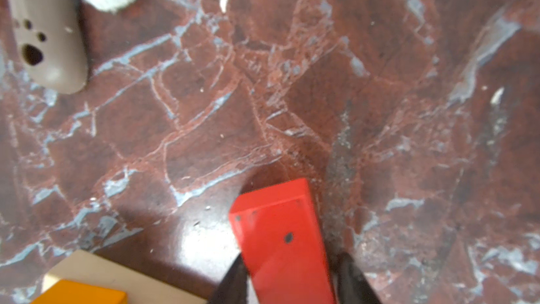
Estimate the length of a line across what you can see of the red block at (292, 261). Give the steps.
Real size ≈ 2.9 cm
Opposite edges: (249, 273), (325, 253)
Apparent size = sqrt((325 - 249)^2 + (273 - 253)^2) = 79 px
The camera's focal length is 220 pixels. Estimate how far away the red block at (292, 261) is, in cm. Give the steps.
Distance = focal length * real size / apparent size = 220 * 2.9 / 79 = 8.1 cm
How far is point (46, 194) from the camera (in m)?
0.098
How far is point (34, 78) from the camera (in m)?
0.079
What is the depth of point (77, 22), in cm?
7.9
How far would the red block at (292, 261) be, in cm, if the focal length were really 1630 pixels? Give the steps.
Distance = focal length * real size / apparent size = 1630 * 2.9 / 79 = 59.8 cm
